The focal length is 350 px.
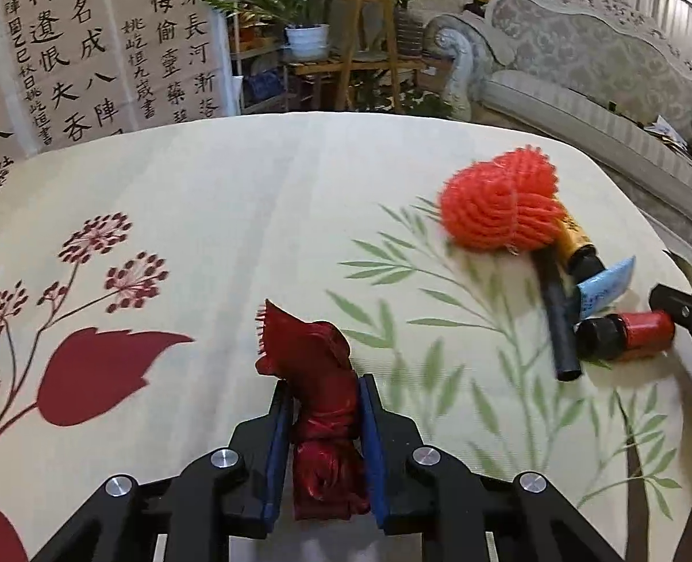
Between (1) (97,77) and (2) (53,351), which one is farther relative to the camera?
(1) (97,77)

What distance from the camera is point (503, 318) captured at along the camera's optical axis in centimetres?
15.7

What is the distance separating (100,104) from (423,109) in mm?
1247

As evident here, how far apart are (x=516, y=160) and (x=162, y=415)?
0.208 meters

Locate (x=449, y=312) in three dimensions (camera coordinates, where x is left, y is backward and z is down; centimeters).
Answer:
(-4.8, -15.8, 1.4)

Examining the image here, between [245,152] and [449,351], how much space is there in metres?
0.219

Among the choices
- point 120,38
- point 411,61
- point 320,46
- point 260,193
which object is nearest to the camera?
point 260,193

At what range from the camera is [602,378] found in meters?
0.133

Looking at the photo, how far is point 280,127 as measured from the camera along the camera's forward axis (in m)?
0.302

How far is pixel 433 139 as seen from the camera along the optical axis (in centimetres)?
29.4

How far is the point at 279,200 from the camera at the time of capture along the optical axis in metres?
0.216

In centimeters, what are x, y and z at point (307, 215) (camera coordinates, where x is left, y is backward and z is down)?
(2.3, -20.6, -3.9)

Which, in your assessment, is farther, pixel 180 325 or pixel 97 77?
pixel 97 77

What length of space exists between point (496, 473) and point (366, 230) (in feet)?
0.460

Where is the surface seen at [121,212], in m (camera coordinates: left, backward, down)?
(0.156, -0.208, -0.050)

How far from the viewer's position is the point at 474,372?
5.38 inches

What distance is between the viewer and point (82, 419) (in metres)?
0.108

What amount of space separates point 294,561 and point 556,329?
0.482 ft

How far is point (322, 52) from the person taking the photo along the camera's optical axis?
1062mm

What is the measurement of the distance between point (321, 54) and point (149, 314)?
1.232 meters

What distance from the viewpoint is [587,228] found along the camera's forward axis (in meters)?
0.215

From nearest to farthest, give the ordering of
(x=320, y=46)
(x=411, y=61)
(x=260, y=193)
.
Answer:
(x=260, y=193)
(x=320, y=46)
(x=411, y=61)
